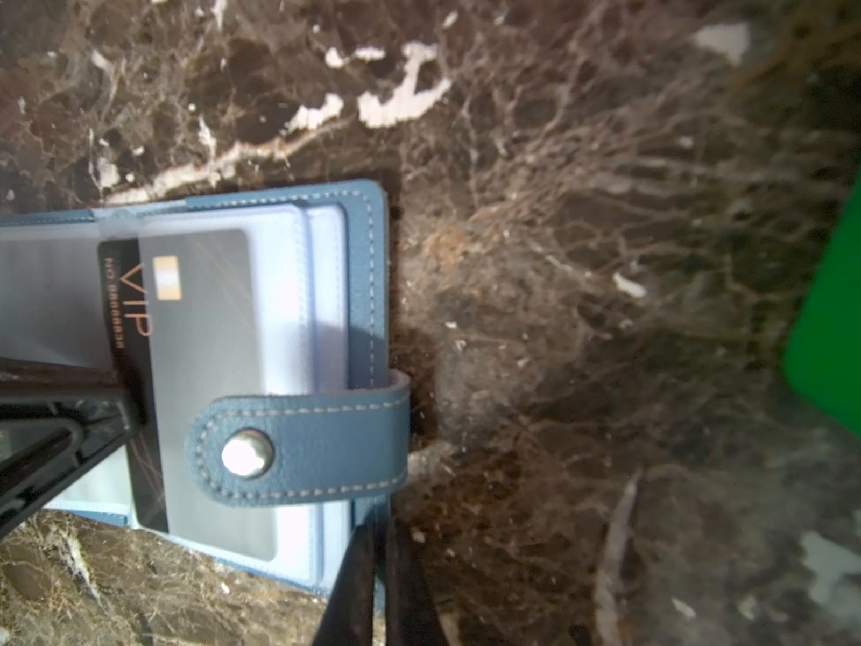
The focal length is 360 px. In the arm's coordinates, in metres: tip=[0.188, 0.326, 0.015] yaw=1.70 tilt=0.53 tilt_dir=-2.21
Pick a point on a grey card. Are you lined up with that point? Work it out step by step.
Grey card: at (199, 297)
Spot straight below the gripper: (379, 533)
Gap right in the picture ≈ -0.047 m
Gap up in the picture ≈ 0.060 m
Picture right, in the arm's axes = (cos(yaw), sin(yaw)) = (cos(1.70), sin(1.70)) = (-0.129, 0.992)
Picture up, in the arm's axes = (-sin(yaw), cos(yaw)) = (-0.992, -0.129)
Move = gap right × picture right + gap up × picture up = -0.047 × (-0.129, 0.992) + 0.060 × (-0.992, -0.129) = (-0.053, -0.054) m
Target = tip + move = (0.188, 0.326) + (-0.053, -0.054) = (0.135, 0.272) m
Length of the move = √((-0.053)² + (-0.054)²) = 0.076 m
Lined up (within 0.02 m)? 0.076 ≥ 0.02, so no
